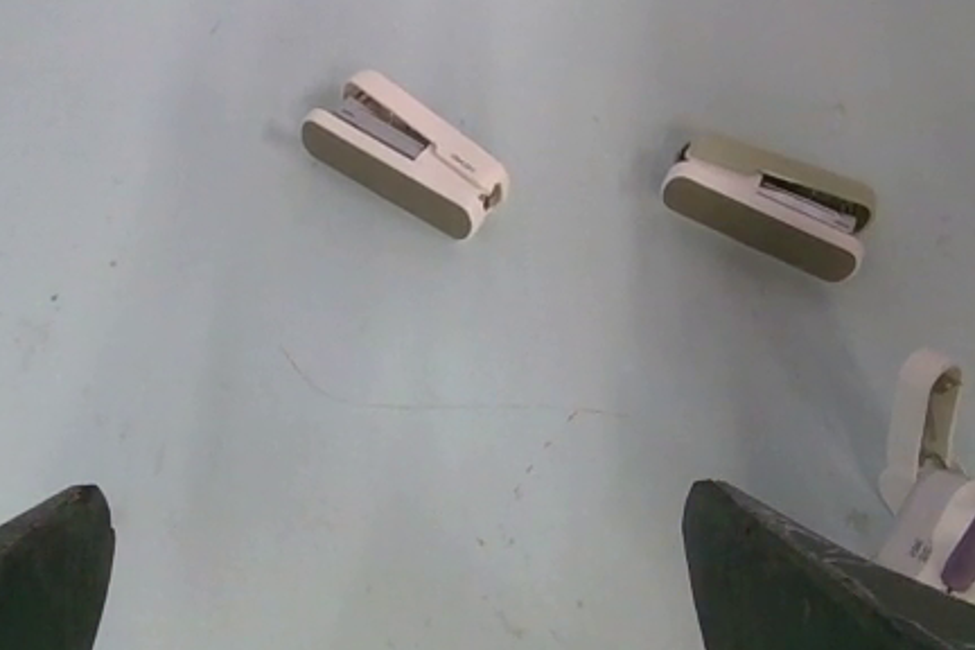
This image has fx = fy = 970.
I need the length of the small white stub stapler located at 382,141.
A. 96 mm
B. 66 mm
A

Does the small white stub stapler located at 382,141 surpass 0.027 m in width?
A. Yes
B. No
A

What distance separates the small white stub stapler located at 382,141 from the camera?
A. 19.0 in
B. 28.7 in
A

